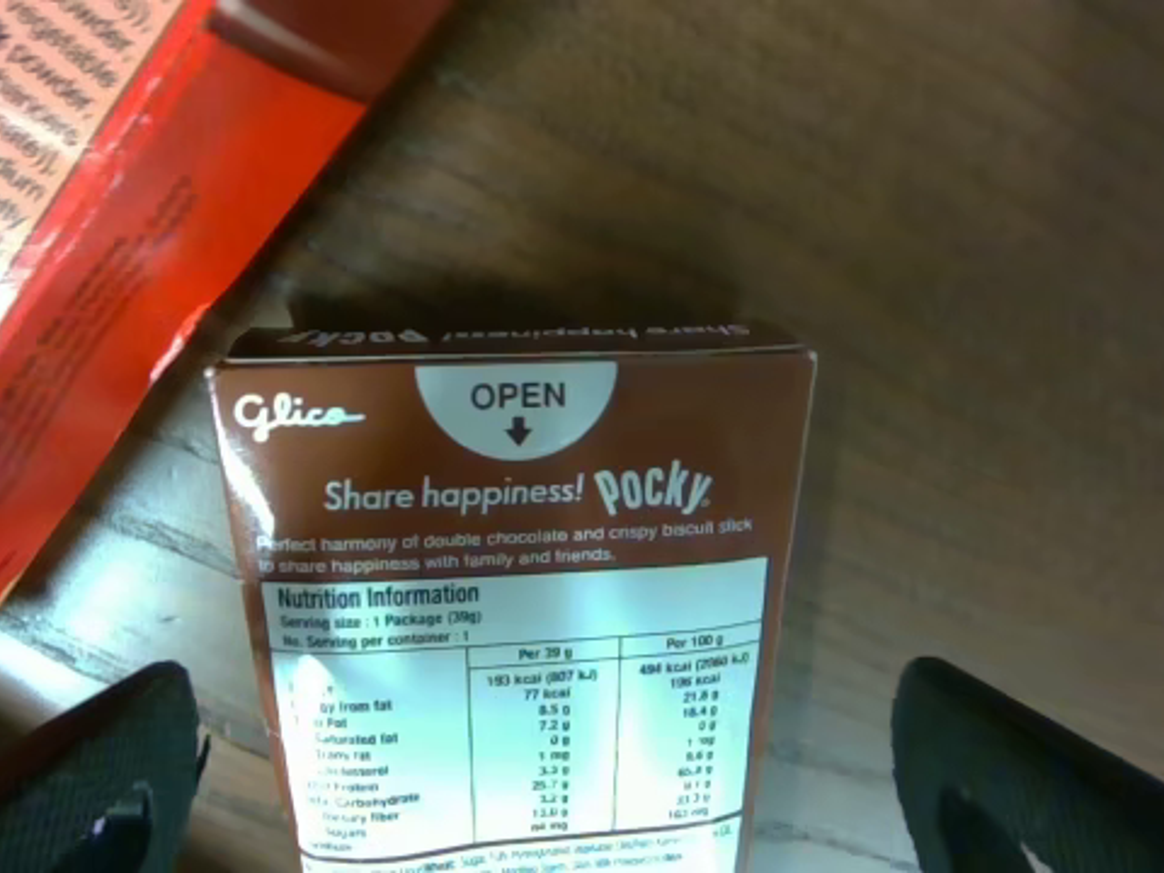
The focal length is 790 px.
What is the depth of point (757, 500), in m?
0.106
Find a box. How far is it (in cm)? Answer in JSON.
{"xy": [510, 488], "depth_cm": 10.1}
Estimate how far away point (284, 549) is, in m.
0.101
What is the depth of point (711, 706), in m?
0.116
